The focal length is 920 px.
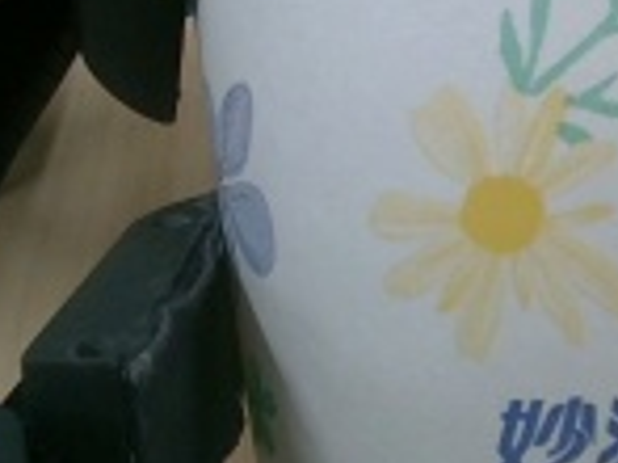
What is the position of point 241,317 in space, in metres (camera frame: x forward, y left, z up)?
(0.087, 0.006, -0.008)

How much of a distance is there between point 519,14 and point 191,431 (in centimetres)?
4.4

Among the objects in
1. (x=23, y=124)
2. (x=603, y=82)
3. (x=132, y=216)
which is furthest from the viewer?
(x=23, y=124)

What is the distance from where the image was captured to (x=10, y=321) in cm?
33.6

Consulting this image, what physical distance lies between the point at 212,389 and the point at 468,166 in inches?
1.28

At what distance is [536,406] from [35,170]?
364 mm

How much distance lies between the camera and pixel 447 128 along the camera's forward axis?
2.67 inches

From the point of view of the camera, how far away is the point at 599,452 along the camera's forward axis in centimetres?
7.0

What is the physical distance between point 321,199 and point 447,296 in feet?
0.042

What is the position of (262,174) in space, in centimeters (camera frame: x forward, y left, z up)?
(7.8, 0.4, 0.5)

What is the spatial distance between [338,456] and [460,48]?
0.117 ft

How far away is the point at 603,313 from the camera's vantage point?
0.223ft

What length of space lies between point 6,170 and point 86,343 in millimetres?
354

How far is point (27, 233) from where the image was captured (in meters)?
0.374

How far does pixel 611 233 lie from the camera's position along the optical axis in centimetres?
6.7

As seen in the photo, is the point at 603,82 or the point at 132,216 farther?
the point at 132,216

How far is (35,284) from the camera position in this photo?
13.70 inches

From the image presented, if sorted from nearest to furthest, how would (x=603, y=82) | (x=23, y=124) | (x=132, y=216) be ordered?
1. (x=603, y=82)
2. (x=132, y=216)
3. (x=23, y=124)

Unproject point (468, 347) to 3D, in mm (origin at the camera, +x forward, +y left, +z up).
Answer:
(70, -13, -9)

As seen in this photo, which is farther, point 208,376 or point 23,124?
point 23,124

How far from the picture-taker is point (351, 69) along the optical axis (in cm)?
7.0

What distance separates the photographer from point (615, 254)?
2.64 inches

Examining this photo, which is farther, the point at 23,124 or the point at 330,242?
the point at 23,124
